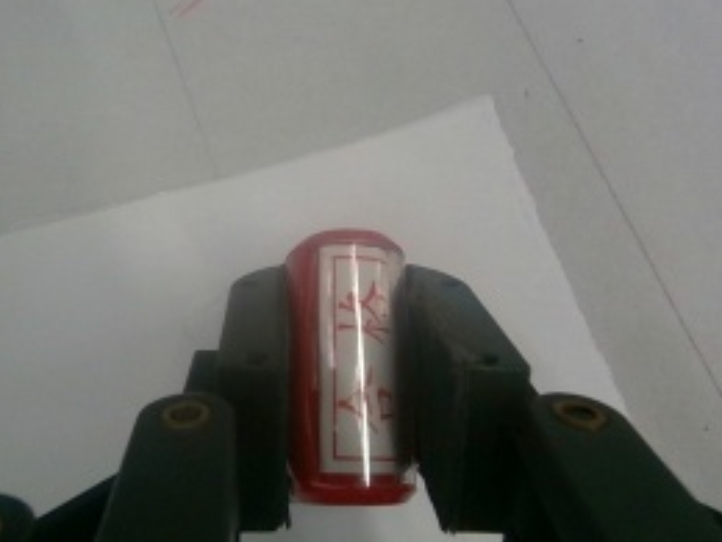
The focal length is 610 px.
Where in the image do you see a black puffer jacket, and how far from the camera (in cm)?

Not in the image

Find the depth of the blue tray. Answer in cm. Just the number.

Blue tray not found

